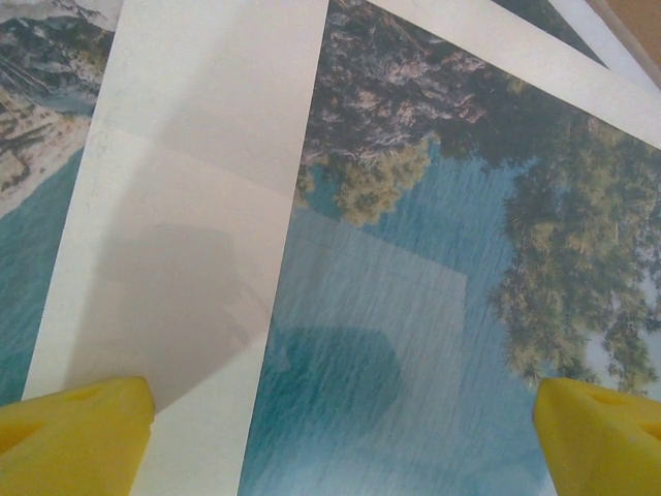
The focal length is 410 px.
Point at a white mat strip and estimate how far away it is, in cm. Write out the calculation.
Location: (196, 207)
Edge pixels: (67, 216), (281, 258)
Apparent size = √((281 − 67)² + (258 − 216)²) = 218 px
Physical size ≈ 5.0 cm
Distance from the camera = focal length × physical size / apparent size = 410 × 5.0 / 218 = 9.4 cm
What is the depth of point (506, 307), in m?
0.138
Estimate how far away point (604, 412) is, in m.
0.071
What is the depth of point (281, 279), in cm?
10.8
